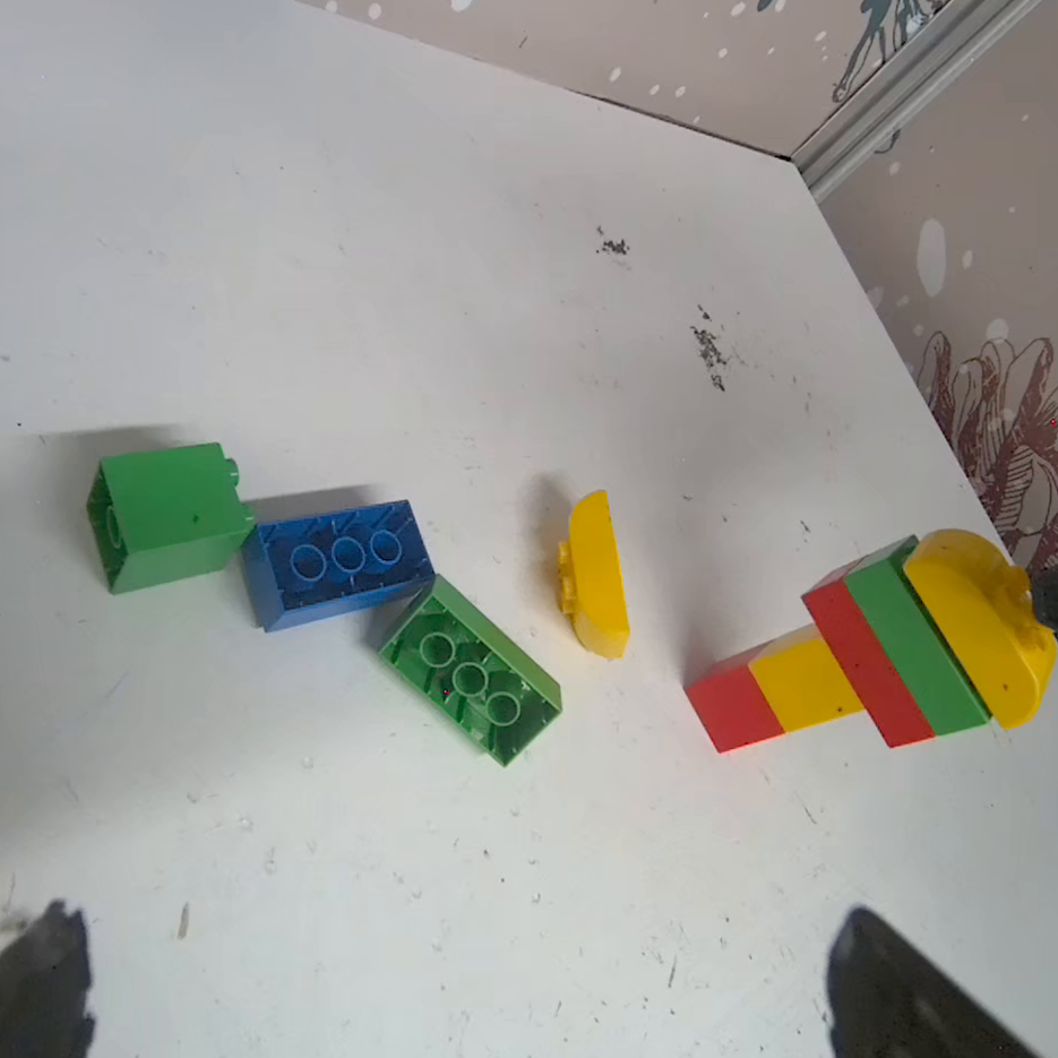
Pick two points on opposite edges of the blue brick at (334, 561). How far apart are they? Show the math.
True size ≈ 6.8 cm
Edge pixels: (246, 582), (421, 541)
Size in the image = √((421 - 246)² + (582 - 541)²) = 180 px
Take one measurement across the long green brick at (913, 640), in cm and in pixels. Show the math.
True size ≈ 6.7 cm
Edge pixels: (878, 553), (950, 731)
Size in the image = √((950 - 878)² + (731 - 553)²) = 192 px
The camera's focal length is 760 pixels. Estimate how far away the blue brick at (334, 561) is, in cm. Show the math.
Distance = focal length × true size / size in the image = 760 × 6.8 / 180 = 28.7 cm
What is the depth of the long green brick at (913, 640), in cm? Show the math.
Distance = focal length × true size / size in the image = 760 × 6.7 / 192 = 26.5 cm
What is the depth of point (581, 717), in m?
0.326
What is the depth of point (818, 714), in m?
0.317
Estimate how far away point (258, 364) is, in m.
0.317
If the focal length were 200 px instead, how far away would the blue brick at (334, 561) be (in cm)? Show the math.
Distance = focal length × true size / size in the image = 200 × 6.8 / 180 = 7.6 cm
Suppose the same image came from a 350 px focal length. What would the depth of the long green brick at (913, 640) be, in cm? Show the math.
Distance = focal length × true size / size in the image = 350 × 6.7 / 192 = 12.2 cm
